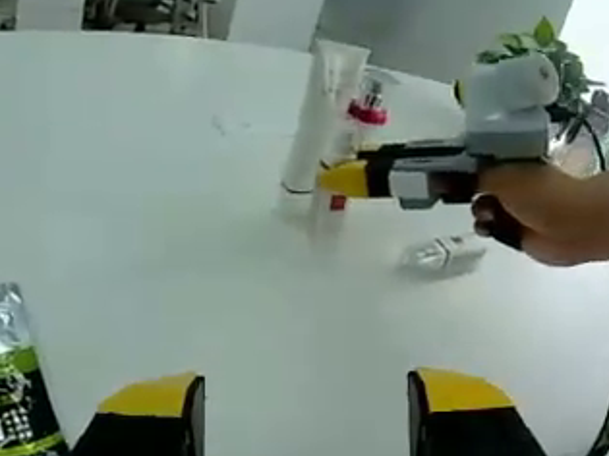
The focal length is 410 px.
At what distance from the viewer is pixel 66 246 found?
0.29 meters

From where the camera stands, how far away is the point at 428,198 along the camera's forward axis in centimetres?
30.4

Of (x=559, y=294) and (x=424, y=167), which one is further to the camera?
(x=559, y=294)

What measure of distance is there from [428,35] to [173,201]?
2850 mm

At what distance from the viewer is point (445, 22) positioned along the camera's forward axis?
2.52 meters

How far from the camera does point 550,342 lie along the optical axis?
36.7cm

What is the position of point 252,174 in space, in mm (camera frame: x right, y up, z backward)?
(-61, 62, -473)

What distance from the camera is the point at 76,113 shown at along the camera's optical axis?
472mm

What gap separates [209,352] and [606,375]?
1.347 ft

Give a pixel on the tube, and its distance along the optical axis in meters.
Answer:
[331, 111], 0.364 meters

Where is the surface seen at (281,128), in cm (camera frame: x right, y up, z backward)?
(-3.6, 15.2, -61.4)

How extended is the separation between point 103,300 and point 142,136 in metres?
0.27

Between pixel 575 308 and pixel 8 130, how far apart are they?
73.6 centimetres

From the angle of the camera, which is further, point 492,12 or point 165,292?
point 492,12

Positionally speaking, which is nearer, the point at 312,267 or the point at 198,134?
the point at 312,267

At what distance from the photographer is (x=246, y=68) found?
85.3 cm

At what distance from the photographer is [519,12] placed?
2098 millimetres

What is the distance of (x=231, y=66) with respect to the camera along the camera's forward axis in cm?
82.7

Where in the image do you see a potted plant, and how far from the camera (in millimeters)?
(567, 68), 875 millimeters
